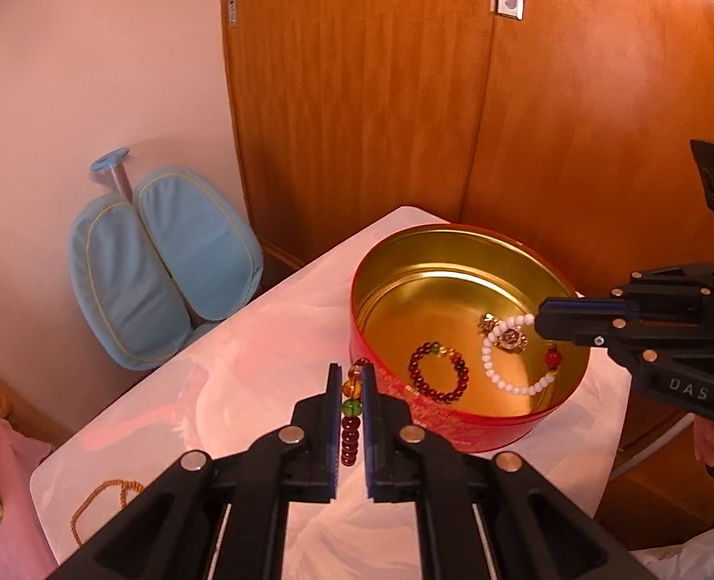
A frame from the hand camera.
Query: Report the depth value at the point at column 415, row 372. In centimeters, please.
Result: 31.7
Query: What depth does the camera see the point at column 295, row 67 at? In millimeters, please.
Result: 570
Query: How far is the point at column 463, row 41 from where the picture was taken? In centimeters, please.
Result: 35.1
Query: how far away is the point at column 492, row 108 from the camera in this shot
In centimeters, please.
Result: 41.6
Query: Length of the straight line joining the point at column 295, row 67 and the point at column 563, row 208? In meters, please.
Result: 0.623
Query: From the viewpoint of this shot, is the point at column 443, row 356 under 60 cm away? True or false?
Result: True.
